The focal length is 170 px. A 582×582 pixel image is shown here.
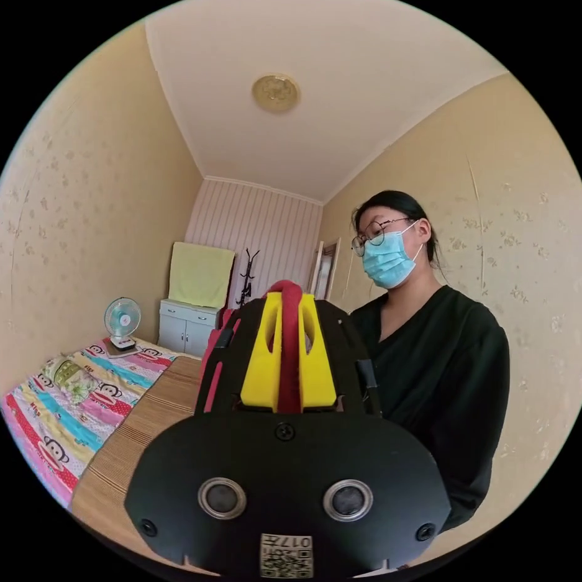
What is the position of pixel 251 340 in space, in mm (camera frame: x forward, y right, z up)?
(83, -19, -24)

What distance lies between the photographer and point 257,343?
8.2cm

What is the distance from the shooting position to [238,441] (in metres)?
0.04

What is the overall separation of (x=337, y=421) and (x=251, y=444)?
29 mm

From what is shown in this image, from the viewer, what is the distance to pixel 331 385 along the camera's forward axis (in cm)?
6.5

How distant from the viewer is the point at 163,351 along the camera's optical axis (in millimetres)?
1375

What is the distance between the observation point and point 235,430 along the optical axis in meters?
0.04

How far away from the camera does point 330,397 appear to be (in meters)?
0.06

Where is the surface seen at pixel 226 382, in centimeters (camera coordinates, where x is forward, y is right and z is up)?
(6.5, -2.8, -3.8)

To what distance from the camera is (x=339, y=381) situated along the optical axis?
0.219 feet

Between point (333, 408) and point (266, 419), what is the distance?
0.03m

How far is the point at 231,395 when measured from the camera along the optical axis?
0.199 ft

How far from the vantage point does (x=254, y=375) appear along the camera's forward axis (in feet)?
0.23

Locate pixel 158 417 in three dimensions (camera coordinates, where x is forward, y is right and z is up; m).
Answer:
(0.666, -0.772, -0.714)

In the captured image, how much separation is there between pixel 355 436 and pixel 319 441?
1.2 centimetres
